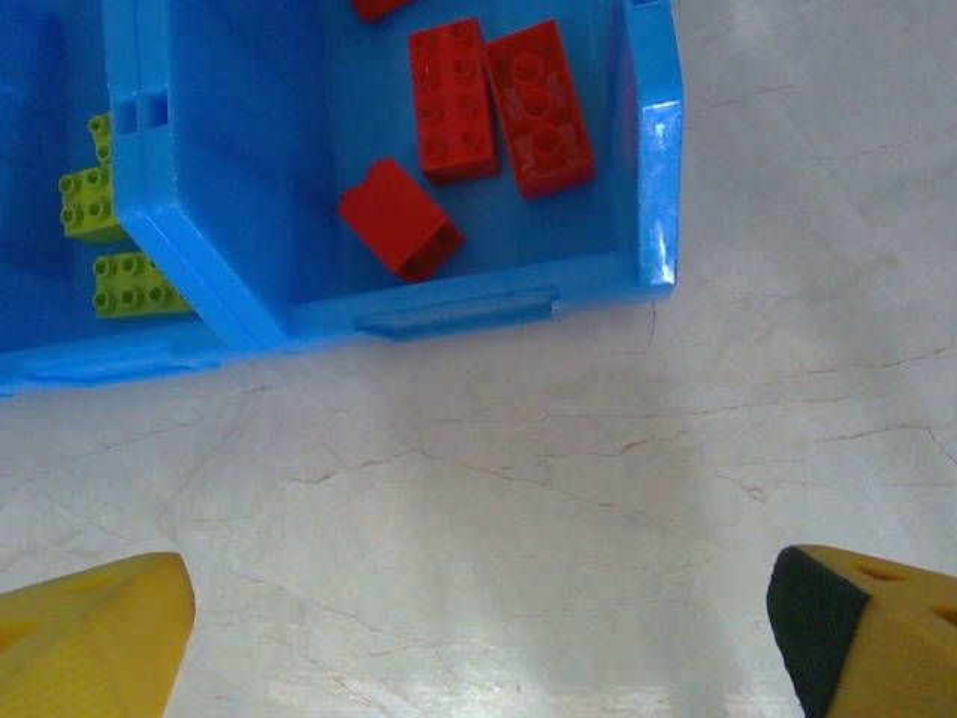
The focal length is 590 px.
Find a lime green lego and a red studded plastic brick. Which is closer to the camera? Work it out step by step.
Lime green lego: at (87, 216), depth ≈ 28.5 cm
Red studded plastic brick: at (540, 112), depth ≈ 24.3 cm
Compare the depths: 24.3 < 28.5
Closer: red studded plastic brick
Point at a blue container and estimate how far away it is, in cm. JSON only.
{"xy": [257, 108], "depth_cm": 22.1}
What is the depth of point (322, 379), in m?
0.279
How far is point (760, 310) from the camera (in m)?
0.237
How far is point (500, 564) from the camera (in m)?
0.253
